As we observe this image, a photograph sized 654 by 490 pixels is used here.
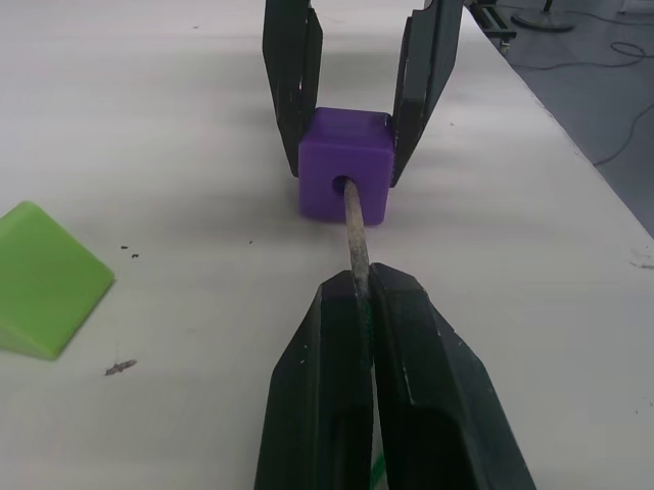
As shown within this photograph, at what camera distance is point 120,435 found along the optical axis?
8.9cm

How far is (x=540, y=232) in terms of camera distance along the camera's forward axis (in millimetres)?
135

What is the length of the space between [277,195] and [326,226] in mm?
25

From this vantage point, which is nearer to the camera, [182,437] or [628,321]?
[182,437]

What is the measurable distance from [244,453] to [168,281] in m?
0.06

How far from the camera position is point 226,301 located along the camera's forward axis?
115 mm

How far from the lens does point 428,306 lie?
0.08 metres

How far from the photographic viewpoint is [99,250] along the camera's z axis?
13.0cm

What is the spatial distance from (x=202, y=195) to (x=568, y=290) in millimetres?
126

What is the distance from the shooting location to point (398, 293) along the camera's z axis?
0.266 feet

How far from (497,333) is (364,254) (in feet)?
0.14

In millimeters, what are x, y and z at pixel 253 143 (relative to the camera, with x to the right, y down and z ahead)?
(-32, -44, 174)

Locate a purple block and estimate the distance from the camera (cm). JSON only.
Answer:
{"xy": [346, 181], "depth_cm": 13.0}

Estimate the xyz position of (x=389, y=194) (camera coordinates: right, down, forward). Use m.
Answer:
(0.023, -0.018, 0.149)

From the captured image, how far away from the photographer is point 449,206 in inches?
5.69

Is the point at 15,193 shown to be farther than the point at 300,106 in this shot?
Yes

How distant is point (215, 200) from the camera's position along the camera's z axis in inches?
5.78

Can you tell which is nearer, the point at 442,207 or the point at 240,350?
the point at 240,350
